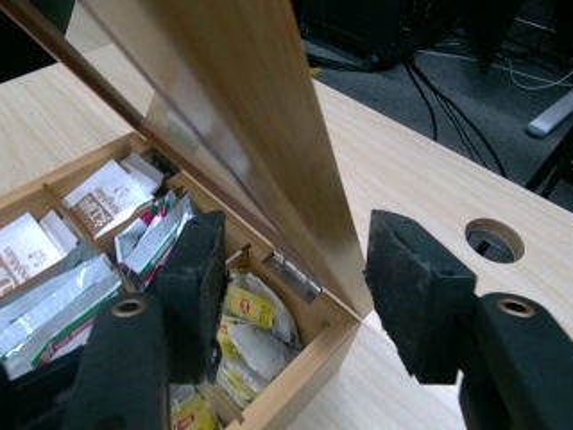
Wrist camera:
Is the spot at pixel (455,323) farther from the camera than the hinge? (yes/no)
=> no
